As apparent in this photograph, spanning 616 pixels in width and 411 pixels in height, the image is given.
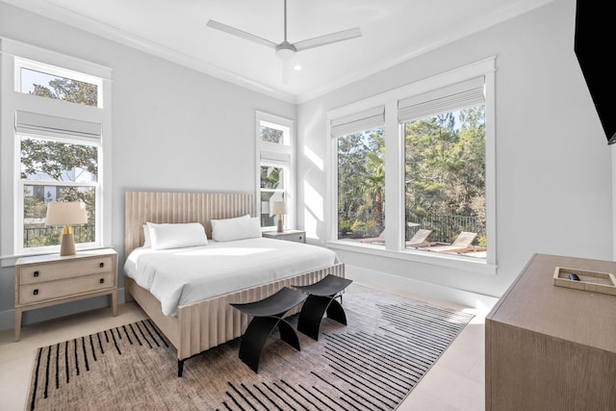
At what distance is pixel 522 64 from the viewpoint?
110 inches

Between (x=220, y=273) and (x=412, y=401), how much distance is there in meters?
1.55

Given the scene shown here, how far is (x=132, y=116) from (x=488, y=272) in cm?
447

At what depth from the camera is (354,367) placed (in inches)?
80.6

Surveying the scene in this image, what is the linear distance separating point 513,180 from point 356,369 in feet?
7.90

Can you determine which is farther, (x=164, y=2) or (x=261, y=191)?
(x=261, y=191)

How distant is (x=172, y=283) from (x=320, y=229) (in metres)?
3.06

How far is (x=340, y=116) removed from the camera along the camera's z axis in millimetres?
4559

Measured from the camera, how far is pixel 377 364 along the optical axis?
209cm

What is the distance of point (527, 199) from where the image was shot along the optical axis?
2771 millimetres

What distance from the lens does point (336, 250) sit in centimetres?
468

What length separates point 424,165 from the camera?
12.0 feet

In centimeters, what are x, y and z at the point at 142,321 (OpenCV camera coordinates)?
(-166, 116, 281)

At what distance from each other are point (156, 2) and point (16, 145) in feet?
6.36

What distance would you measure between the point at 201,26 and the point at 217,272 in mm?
2753

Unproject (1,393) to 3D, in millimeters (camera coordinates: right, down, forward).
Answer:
(-1918, 1174, 1756)

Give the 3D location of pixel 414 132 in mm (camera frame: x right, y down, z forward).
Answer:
(1419, -976, 3746)

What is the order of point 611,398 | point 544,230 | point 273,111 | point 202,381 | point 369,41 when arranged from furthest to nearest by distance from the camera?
point 273,111 → point 369,41 → point 544,230 → point 202,381 → point 611,398

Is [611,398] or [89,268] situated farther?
[89,268]

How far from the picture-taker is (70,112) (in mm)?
2990

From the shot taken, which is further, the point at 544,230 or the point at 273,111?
the point at 273,111

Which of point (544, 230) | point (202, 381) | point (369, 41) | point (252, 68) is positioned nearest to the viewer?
point (202, 381)

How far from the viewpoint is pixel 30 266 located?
241cm
